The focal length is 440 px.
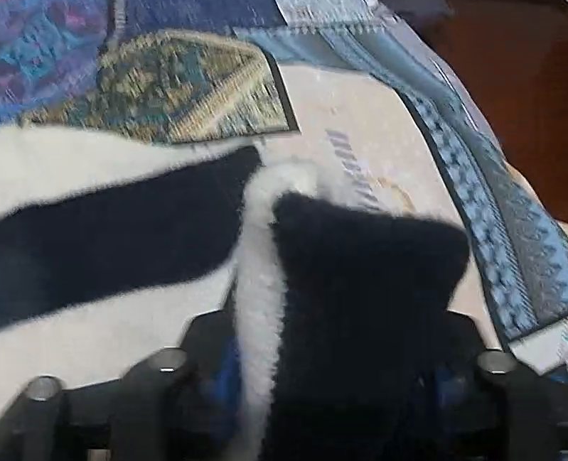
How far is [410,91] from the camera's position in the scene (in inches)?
13.75

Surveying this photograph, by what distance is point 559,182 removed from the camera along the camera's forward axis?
42.05 inches

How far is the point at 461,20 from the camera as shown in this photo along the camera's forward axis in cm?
148.1

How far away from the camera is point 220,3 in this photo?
496mm

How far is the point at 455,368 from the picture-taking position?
0.08 meters

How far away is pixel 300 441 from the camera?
8.9 cm

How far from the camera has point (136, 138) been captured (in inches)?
11.94

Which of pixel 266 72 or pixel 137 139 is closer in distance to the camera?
pixel 137 139

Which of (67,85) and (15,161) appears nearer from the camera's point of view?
(15,161)

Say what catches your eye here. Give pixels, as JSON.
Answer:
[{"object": "fuzzy navy-and-white striped garment", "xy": [87, 250]}]

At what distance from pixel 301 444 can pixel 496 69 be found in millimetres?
1570

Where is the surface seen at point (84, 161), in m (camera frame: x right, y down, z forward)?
(-0.126, -0.039, 0.253)

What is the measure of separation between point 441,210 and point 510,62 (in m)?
1.42

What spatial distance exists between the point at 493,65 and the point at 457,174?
1.32 metres

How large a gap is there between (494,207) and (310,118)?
154 mm

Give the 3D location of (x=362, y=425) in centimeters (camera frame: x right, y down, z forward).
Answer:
(1.6, 4.2, 8.7)

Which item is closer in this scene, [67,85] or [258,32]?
[67,85]

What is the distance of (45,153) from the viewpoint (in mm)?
267
